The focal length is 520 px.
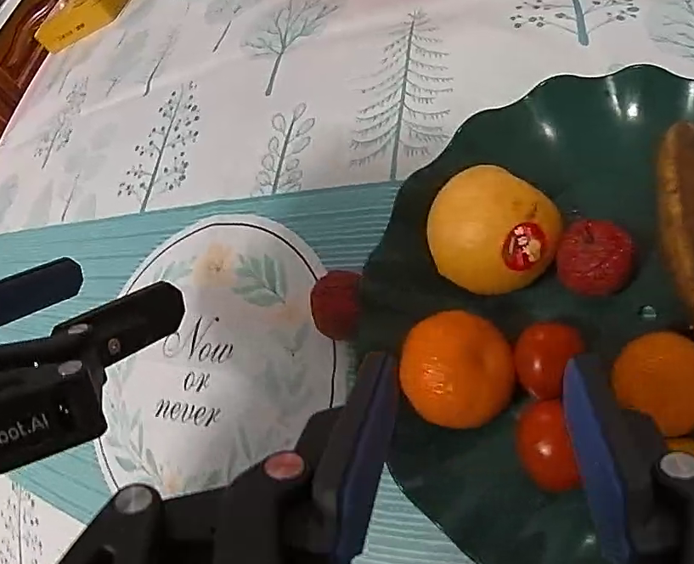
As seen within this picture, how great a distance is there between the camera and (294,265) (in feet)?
0.96

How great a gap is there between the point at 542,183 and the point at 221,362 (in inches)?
7.90

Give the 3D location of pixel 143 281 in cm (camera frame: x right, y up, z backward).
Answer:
(-14.7, -0.2, -35.1)

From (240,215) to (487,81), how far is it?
175 mm

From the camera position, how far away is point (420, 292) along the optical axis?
0.23m

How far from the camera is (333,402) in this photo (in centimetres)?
25.3

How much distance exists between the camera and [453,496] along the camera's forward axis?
18.9cm

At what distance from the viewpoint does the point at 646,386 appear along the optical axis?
0.510 ft

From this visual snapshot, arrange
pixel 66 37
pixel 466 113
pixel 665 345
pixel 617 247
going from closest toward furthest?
pixel 665 345
pixel 617 247
pixel 466 113
pixel 66 37

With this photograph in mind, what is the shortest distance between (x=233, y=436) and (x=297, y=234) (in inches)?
4.71

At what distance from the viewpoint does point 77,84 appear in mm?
562

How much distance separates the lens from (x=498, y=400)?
187mm

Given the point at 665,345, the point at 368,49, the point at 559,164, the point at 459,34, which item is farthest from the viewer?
the point at 368,49

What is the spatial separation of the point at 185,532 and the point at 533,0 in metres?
0.35

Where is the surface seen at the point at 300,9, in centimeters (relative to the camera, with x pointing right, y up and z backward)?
(-5.0, 22.7, -40.0)

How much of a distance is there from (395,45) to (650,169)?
199 mm

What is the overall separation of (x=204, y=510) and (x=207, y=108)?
37.1cm

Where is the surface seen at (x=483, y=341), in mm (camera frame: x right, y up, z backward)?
(51, -23, -189)

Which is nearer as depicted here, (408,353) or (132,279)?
(408,353)

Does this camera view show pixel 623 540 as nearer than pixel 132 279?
Yes

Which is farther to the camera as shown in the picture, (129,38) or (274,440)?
(129,38)

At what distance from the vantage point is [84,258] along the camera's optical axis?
1.308ft

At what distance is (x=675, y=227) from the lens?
0.558ft
